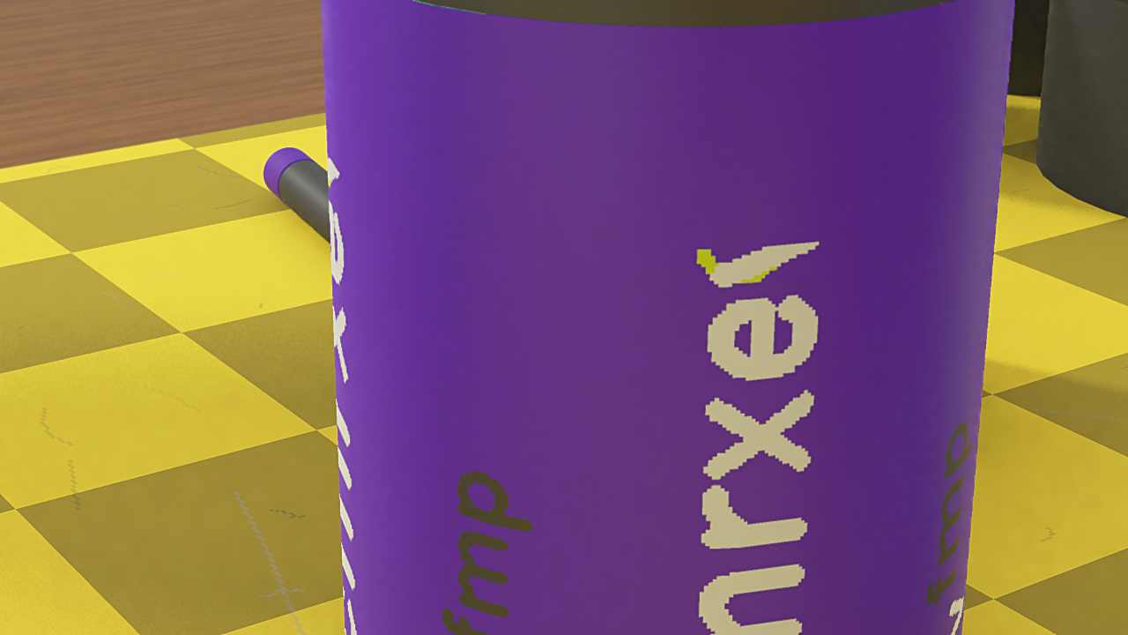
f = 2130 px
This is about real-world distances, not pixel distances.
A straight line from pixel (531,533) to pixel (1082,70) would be 24.2 centimeters long.
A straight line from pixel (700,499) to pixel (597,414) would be 1.2 centimeters long.
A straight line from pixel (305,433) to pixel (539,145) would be 13.7 centimeters long.
